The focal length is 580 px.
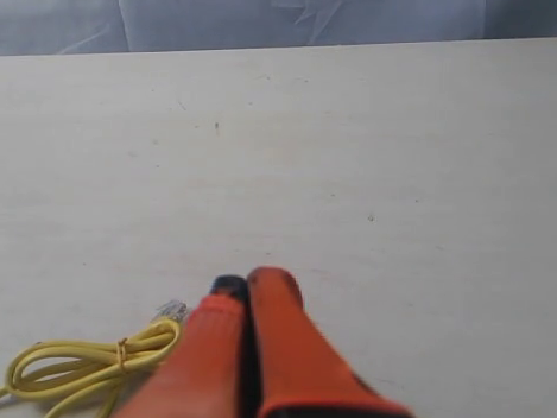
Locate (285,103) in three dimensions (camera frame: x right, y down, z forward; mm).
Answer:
(7, -102, 565)

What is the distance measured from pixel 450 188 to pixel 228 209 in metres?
0.168

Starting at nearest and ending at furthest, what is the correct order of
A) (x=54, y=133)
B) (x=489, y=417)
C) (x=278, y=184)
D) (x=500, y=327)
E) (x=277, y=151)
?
(x=489, y=417)
(x=500, y=327)
(x=278, y=184)
(x=277, y=151)
(x=54, y=133)

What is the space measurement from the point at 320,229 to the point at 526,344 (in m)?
0.145

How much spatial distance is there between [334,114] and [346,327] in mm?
251

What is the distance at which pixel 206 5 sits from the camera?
30.11 inches

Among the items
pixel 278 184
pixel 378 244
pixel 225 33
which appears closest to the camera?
pixel 378 244

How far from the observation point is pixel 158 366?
30.2cm

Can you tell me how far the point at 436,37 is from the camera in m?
0.776

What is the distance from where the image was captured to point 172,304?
0.363 meters

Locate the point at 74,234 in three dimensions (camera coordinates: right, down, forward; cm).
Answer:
(-14.7, 1.8, 41.8)

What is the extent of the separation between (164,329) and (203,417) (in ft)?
0.853

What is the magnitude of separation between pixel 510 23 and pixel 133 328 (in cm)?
63.8

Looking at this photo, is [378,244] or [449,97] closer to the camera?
[378,244]

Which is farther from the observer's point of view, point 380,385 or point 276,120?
point 276,120

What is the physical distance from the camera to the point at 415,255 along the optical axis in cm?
39.4

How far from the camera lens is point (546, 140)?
0.499 m

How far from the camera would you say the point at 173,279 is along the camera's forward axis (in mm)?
381

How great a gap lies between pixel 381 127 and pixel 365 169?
67 mm

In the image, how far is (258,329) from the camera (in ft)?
0.322

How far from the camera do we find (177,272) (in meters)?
0.386

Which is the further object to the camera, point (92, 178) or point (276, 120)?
point (276, 120)

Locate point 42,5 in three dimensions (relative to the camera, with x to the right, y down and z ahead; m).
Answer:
(-0.326, -0.281, 0.776)
